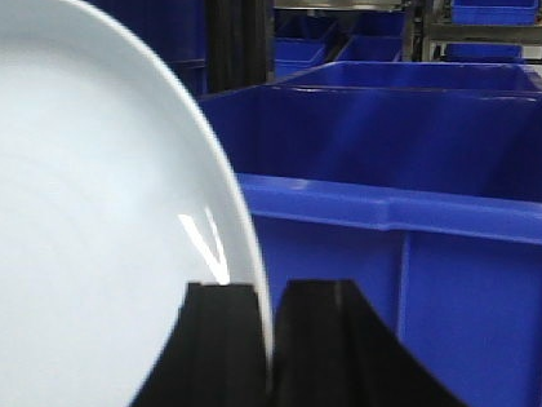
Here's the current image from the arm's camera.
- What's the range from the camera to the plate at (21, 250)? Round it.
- about 16 centimetres
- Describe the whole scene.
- A smooth, white, rounded object, which looks like a plate seen up close, fills the left side of the view, with dark gripper fingers at the bottom. Behind it is a large blue plastic bin or crate with a thick rim. More blue containers and some metal framework are in the background.
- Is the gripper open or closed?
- The dark fingers at the bottom look closed or nearly closed, next to the edge of a white object.
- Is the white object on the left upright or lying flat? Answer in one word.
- Upright
